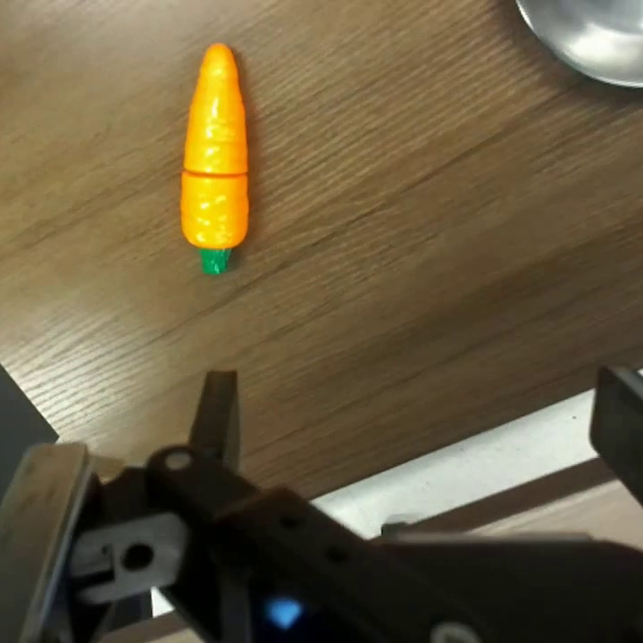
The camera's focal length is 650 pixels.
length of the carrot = 0.112 m.
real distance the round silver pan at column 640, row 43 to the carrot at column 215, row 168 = 0.202 m.
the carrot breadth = 0.031 m.
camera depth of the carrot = 0.319 m.
